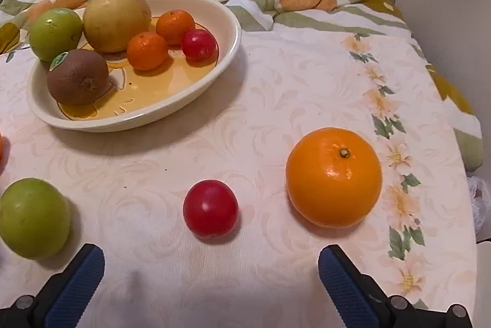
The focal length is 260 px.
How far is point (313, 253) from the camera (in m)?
0.142
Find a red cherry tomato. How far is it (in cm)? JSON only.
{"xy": [210, 203], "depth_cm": 13.5}
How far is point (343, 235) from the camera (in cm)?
14.6
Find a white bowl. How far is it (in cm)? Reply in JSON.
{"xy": [208, 12], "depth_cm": 22.3}
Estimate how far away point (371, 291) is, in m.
0.069
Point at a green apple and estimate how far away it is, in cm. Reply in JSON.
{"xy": [33, 214], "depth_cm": 12.0}
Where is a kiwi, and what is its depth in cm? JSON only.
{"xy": [76, 78], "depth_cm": 16.7}
